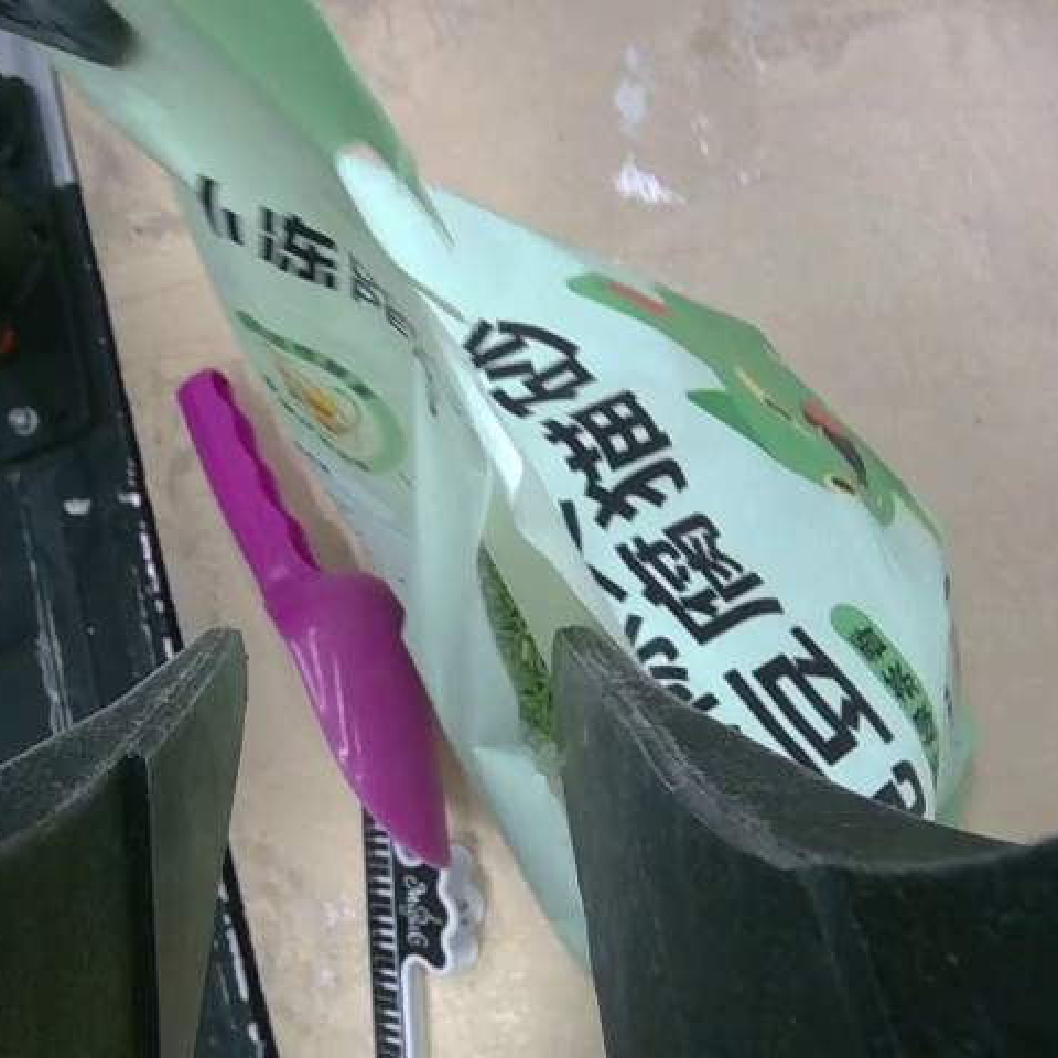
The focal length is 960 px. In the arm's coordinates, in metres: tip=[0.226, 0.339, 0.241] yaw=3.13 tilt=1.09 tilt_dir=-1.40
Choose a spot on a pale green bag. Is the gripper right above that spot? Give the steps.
Pale green bag: pixel (587, 468)
Where the gripper would land: (458, 651)
Offset right in the image ≈ 0.024 m
Offset up in the image ≈ 0.035 m
Image right, in the arm's axes = (cos(yaw), sin(yaw)) = (cos(3.13), sin(3.13)) = (-1.000, 0.012)
Image up, in the arm's axes = (-sin(yaw), cos(yaw)) = (-0.012, -1.000)
Move = offset right × image right + offset up × image up = 0.024 × (-1.000, 0.012) + 0.035 × (-0.012, -1.000) = (-0.024, -0.035) m
Goal = tip + move = (0.226, 0.339) + (-0.024, -0.035) = (0.202, 0.304) m
Length of the move = √((-0.024)² + (-0.035)²) = 0.042 m
Lined up (within 0.02 m)? 0.042 ≥ 0.02, so no
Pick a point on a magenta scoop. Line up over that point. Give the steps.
Magenta scoop: pixel (333, 611)
Where the gripper would land: (458, 651)
Offset right in the image ≈ -0.090 m
Offset up in the image ≈ 0.023 m
Image right, in the arm's axes = (cos(yaw), sin(yaw)) = (cos(3.13), sin(3.13)) = (-1.000, 0.012)
Image up, in the arm's axes = (-sin(yaw), cos(yaw)) = (-0.012, -1.000)
Move = offset right × image right + offset up × image up = -0.090 × (-1.000, 0.012) + 0.023 × (-0.012, -1.000) = (0.090, -0.024) m
Goal = tip + move = (0.226, 0.339) + (0.090, -0.024) = (0.316, 0.315) m
Length of the move = √(0.090² + (-0.024)²) = 0.093 m
Lined up before the move (within 0.02 m)? 0.093 ≥ 0.02, so no
